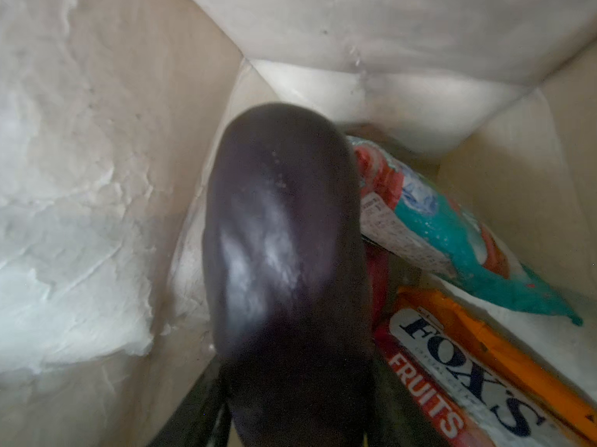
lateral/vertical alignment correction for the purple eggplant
Left by 0.004m, then up by 0.048m

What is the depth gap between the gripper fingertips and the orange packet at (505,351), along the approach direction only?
0.034m

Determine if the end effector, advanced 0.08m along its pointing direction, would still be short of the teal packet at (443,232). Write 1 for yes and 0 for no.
0

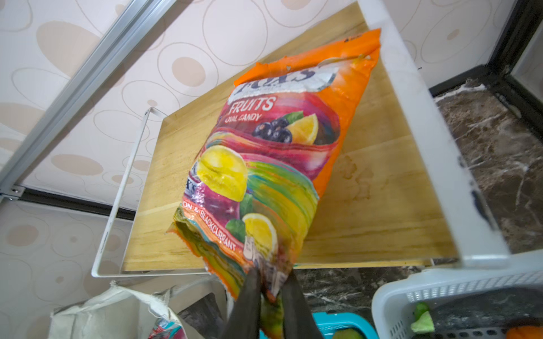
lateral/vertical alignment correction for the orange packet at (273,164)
Right by 0.002m, then up by 0.047m

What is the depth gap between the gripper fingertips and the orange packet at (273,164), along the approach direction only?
0.022m

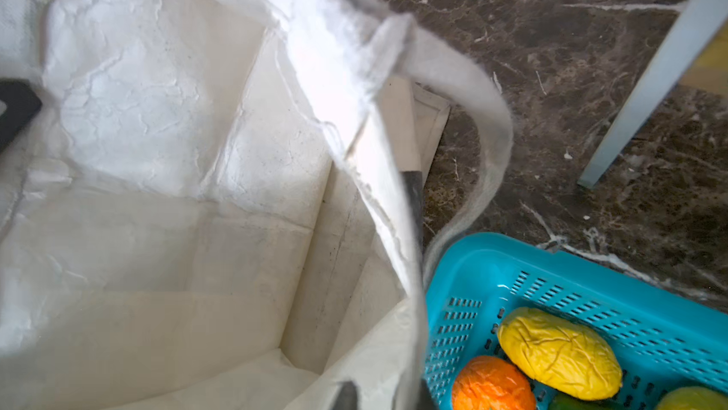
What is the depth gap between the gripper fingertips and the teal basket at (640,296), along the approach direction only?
0.061m

